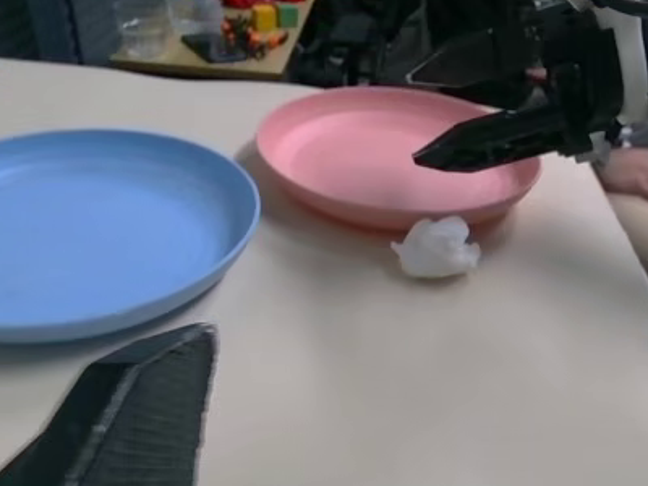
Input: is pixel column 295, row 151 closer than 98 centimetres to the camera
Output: Yes
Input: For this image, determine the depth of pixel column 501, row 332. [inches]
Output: About 12.1 inches
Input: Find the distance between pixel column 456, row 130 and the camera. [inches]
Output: About 14.2 inches
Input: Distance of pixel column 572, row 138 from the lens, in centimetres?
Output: About 32.2 centimetres
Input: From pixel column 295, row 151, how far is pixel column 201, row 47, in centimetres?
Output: About 76.7 centimetres
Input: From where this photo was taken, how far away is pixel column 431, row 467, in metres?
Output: About 0.238 metres
